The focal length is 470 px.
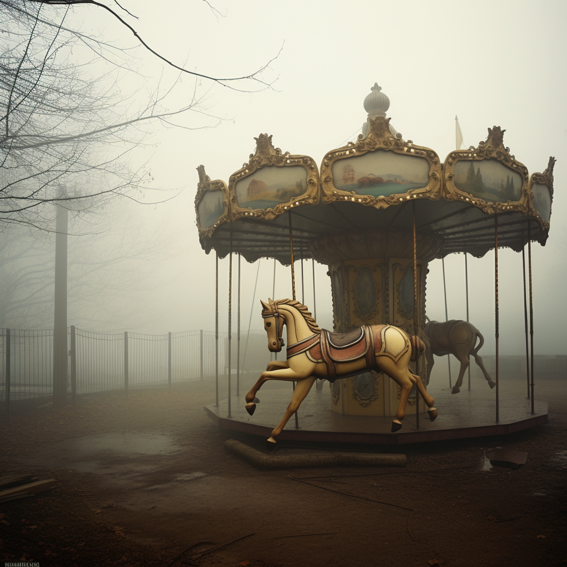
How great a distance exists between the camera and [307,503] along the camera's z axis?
5703 mm

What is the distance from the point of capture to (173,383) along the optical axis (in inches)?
818

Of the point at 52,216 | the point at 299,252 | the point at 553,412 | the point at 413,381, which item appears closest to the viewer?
the point at 413,381

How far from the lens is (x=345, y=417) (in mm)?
9188

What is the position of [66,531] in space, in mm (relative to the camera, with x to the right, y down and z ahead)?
(-2251, 2573, 4922)

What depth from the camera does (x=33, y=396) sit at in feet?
56.4

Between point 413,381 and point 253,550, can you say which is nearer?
point 253,550

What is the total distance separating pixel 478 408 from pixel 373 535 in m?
5.80

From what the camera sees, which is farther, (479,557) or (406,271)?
(406,271)

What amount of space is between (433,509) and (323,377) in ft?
8.41

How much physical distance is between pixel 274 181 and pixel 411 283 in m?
3.82

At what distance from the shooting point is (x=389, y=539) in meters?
4.62

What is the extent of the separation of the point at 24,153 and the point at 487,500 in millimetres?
9618

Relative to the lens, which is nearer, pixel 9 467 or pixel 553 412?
pixel 9 467

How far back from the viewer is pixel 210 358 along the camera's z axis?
2309 centimetres

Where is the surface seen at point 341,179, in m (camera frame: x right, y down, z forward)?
(0.95, -1.69, 7.70)

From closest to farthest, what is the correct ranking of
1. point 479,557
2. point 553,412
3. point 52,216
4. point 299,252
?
point 479,557
point 553,412
point 299,252
point 52,216

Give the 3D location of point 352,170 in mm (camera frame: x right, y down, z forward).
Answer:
(1120, -1825, 7637)

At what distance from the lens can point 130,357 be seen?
19.8 meters

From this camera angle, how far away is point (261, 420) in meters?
8.74

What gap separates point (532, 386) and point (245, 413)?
5.82 metres

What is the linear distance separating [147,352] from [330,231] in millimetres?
13188

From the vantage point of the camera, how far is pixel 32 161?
950cm
